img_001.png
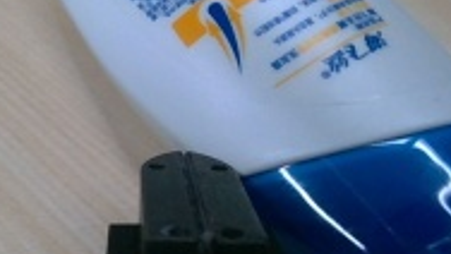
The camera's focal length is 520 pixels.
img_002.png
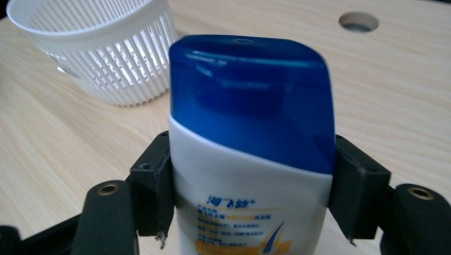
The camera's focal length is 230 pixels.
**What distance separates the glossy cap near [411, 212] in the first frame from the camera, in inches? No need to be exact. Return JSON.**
{"value_in": 4}

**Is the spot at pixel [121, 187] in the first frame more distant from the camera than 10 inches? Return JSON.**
{"value": false}

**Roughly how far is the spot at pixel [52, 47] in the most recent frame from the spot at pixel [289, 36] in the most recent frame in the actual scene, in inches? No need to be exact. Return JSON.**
{"value_in": 10}

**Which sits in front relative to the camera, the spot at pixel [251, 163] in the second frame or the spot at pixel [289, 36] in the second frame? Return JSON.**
{"value": "spot at pixel [251, 163] in the second frame"}

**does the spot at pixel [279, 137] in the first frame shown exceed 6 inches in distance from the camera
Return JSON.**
{"value": false}

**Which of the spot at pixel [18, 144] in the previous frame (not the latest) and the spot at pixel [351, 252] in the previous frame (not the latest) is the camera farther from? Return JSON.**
{"value": "spot at pixel [18, 144] in the previous frame (not the latest)"}

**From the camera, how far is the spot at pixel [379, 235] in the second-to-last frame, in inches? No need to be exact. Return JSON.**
{"value_in": 4}

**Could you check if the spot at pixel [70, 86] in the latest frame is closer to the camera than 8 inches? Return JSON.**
{"value": false}

